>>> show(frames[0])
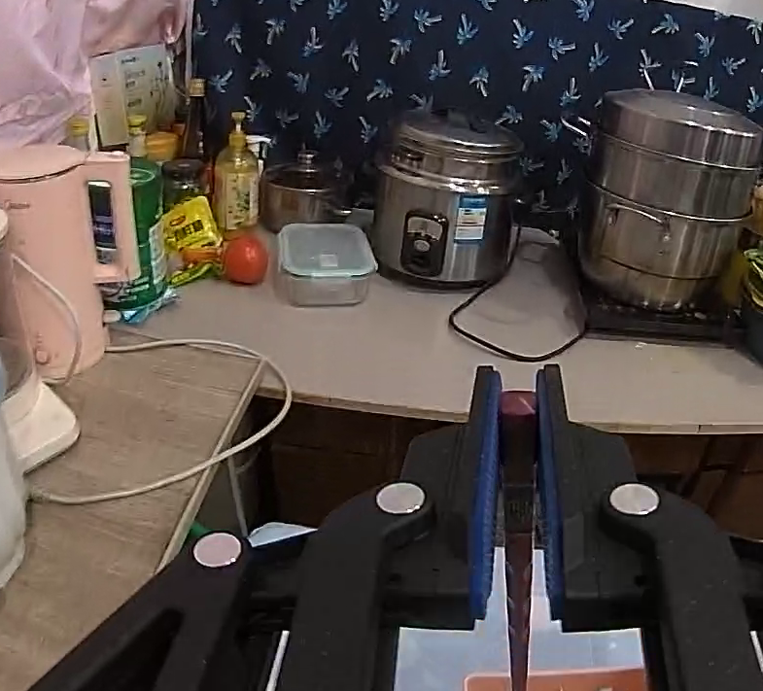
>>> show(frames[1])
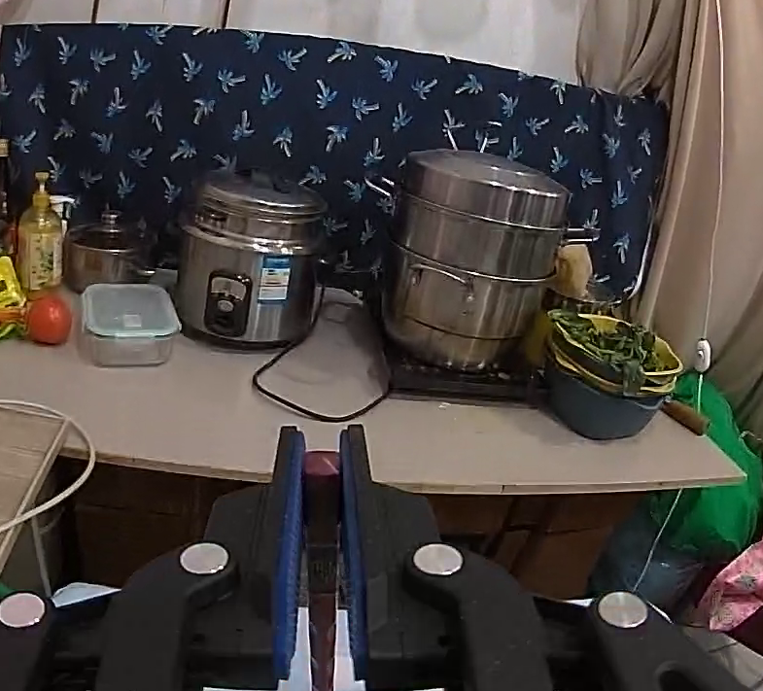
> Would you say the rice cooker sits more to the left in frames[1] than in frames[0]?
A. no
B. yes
B. yes
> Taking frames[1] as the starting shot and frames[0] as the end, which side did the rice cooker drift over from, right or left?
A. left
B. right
A. left
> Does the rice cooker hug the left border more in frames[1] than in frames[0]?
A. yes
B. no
A. yes
